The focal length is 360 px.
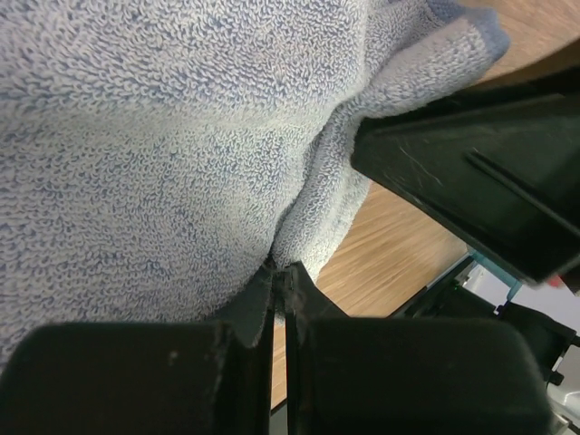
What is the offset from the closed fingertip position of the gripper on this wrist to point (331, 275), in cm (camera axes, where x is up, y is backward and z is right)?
(-1.6, -6.9, 2.8)

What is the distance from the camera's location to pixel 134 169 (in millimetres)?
90

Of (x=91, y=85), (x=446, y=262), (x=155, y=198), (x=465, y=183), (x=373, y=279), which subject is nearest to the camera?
(x=91, y=85)

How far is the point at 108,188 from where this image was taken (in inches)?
3.46

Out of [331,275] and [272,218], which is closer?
[272,218]

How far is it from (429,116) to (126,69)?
0.10 meters

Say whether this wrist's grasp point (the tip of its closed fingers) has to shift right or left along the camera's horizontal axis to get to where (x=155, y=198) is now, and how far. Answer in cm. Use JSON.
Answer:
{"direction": "left", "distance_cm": 3.4}

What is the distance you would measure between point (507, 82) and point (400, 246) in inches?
7.04

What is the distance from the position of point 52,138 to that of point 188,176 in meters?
0.04

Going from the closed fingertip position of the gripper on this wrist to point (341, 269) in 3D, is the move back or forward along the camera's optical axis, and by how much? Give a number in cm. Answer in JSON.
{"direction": "forward", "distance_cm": 7.4}

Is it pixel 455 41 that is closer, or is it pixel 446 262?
pixel 455 41

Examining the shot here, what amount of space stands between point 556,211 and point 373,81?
0.08m

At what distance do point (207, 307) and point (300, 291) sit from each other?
47 millimetres

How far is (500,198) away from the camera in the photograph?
0.404 feet

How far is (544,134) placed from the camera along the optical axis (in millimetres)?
109

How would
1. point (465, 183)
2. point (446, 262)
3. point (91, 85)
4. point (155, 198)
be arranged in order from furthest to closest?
point (446, 262) → point (465, 183) → point (155, 198) → point (91, 85)

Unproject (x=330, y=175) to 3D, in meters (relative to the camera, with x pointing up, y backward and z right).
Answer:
(0.017, -0.137, 0.015)

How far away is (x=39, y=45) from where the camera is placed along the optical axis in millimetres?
64

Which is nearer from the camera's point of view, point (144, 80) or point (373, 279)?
point (144, 80)

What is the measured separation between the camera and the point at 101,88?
73 mm

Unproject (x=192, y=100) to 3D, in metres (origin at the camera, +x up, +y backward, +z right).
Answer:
(0.030, -0.088, -0.024)

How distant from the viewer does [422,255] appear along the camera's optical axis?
0.34 metres

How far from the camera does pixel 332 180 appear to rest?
0.452 feet

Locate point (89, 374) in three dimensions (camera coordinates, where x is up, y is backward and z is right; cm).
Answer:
(-1.4, -3.1, -1.8)

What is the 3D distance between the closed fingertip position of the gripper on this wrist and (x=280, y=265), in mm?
21

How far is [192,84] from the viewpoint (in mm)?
86

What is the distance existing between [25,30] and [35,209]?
3.7 cm
